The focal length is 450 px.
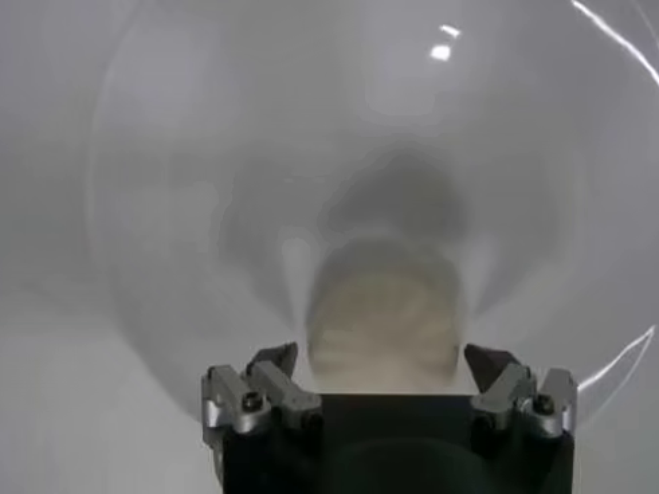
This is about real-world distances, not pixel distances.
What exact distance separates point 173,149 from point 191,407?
0.138 m

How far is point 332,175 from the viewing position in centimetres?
24.9

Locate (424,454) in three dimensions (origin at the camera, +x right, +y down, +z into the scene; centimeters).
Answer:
(2.9, 6.4, 13.3)

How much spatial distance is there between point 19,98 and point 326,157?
0.168 m

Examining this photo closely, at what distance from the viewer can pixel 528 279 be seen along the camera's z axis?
248mm

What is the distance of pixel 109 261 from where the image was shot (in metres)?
0.238

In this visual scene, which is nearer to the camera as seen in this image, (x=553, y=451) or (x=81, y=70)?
(x=553, y=451)

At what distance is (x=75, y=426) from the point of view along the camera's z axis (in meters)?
0.256

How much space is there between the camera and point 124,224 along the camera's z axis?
0.785 ft

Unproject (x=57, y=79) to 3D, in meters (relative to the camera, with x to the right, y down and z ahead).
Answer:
(-0.147, -0.090, 0.252)

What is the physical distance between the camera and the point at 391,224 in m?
0.249

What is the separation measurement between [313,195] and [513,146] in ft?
0.381

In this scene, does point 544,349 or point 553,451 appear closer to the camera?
point 553,451

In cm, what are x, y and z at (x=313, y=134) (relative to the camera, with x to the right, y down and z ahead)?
(-0.8, -6.2, 24.7)

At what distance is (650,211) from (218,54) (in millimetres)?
256

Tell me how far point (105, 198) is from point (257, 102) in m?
0.093

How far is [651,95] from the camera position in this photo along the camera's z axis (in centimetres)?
23.4

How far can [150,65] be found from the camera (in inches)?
9.19

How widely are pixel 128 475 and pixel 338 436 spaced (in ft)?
0.569

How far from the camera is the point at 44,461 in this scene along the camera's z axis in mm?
257
